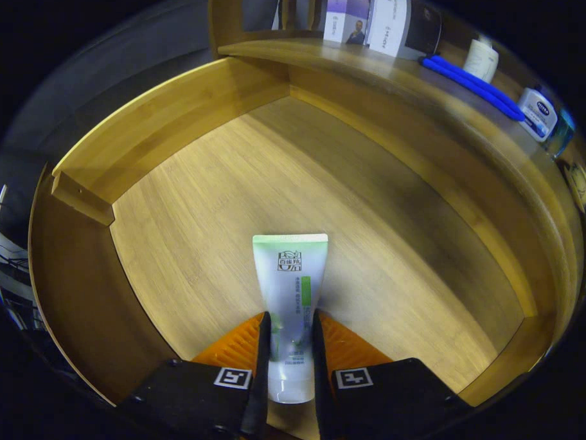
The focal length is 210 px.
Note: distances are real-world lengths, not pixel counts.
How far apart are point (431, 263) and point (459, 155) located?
0.374ft

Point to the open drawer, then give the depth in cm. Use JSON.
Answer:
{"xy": [213, 204], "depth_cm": 18.3}

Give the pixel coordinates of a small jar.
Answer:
[538,112]

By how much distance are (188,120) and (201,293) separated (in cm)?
20.4

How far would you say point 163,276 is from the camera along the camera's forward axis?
0.511 ft

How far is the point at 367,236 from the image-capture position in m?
0.17

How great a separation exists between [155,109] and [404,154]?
10.28 inches

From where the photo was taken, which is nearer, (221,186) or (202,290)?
(202,290)

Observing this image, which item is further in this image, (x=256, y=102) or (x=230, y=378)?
(x=256, y=102)

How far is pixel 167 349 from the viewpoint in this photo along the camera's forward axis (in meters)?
0.12

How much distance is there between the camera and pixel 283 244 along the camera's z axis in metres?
0.14

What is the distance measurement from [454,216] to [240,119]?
275 mm

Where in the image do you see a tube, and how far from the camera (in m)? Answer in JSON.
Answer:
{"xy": [290, 294], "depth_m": 0.131}

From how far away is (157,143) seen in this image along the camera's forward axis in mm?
184

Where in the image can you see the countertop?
(393, 82)

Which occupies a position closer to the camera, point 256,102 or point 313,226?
point 313,226

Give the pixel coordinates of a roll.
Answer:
(481, 59)

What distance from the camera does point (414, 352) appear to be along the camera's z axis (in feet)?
0.40

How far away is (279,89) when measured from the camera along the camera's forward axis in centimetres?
23.1

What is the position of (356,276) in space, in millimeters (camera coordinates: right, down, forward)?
(50, 50, 155)

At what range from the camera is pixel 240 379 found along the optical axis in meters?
0.06

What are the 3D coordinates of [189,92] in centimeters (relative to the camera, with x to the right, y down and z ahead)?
(-10.7, -15.4, 16.0)
